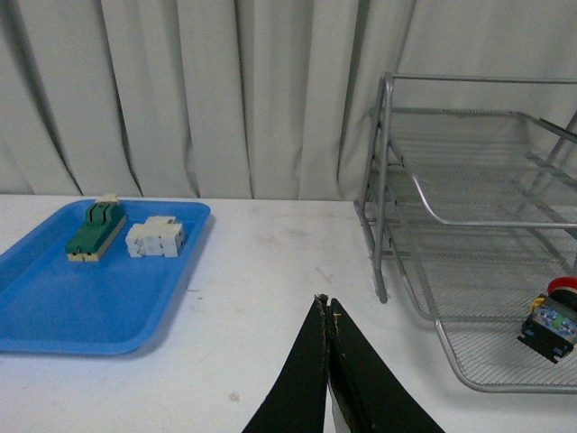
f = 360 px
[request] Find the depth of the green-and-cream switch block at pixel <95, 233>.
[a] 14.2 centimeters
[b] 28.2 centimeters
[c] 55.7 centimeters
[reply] c
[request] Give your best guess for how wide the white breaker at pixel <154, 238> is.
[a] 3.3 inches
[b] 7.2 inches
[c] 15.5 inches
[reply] a
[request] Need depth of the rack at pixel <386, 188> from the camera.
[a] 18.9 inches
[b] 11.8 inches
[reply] a
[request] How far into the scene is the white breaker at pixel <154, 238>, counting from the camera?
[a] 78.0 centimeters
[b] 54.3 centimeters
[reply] b
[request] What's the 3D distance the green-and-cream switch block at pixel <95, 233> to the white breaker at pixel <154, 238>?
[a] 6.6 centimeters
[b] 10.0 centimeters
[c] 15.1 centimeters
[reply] b
